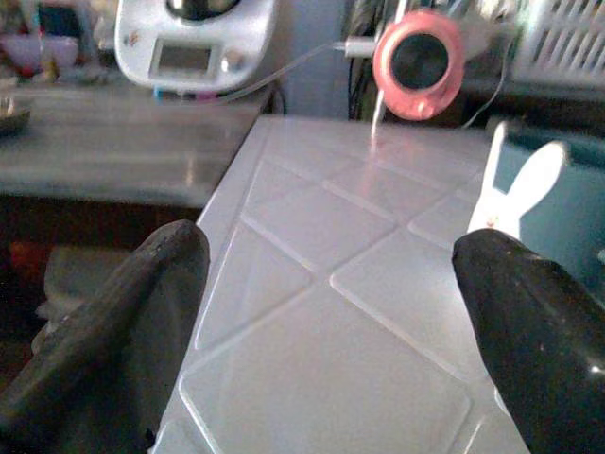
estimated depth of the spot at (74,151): 40.9 cm
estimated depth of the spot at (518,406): 7.2 cm
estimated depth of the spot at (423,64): 56.0 cm
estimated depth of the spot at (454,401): 15.5 cm
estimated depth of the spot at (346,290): 21.7 cm
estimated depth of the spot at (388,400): 15.4 cm
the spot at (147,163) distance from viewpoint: 39.0 cm
